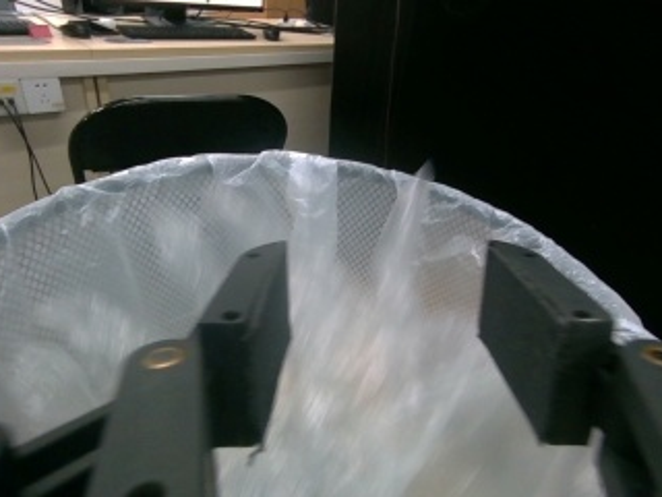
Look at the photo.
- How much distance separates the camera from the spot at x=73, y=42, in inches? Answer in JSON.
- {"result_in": 50.5}
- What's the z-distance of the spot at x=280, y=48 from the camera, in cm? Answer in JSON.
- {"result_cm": 154.4}
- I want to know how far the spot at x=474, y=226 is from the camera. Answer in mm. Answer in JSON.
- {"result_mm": 216}
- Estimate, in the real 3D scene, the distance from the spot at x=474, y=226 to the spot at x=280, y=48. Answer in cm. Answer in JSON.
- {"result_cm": 151.0}
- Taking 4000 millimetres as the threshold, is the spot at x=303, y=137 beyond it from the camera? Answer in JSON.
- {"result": false}
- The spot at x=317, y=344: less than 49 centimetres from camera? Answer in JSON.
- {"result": true}
